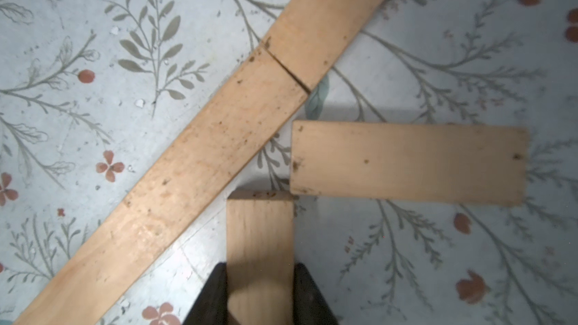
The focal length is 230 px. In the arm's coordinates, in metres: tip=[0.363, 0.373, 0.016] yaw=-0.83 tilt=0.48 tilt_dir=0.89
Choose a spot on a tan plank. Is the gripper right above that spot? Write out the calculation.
Tan plank: pixel (258, 229)
Going straight down, the gripper lands at: (263, 277)
Gap right in the picture ≈ -0.001 m
Gap up in the picture ≈ 0.023 m
Picture right, in the arm's axes = (cos(yaw), sin(yaw)) = (cos(-0.83), sin(-0.83)) = (0.675, -0.738)
Picture up, in the arm's axes = (-sin(yaw), cos(yaw)) = (0.738, 0.675)
Move = gap right * picture right + gap up * picture up = -0.001 * (0.675, -0.738) + 0.023 * (0.738, 0.675) = (0.016, 0.016) m
Goal = tip + move = (0.363, 0.373) + (0.016, 0.016) = (0.379, 0.389) m
Length of the move = sqrt(0.016^2 + 0.016^2) = 0.023 m
Lined up (within 0.02 m)? 0.023 >= 0.02, so no
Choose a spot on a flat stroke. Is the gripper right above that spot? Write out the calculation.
Flat stroke: pixel (406, 165)
Going straight down, the gripper lands at: (263, 277)
Gap right in the picture ≈ 0.049 m
Gap up in the picture ≈ 0.045 m
Picture right, in the arm's axes = (cos(yaw), sin(yaw)) = (cos(-0.83), sin(-0.83)) = (0.675, -0.738)
Picture up, in the arm's axes = (-sin(yaw), cos(yaw)) = (0.738, 0.675)
Move = gap right * picture right + gap up * picture up = 0.049 * (0.675, -0.738) + 0.045 * (0.738, 0.675) = (0.066, -0.006) m
Goal = tip + move = (0.363, 0.373) + (0.066, -0.006) = (0.429, 0.367) m
Length of the move = sqrt(0.066^2 + (-0.006)^2) = 0.066 m
Lined up (within 0.02 m)? 0.066 >= 0.02, so no
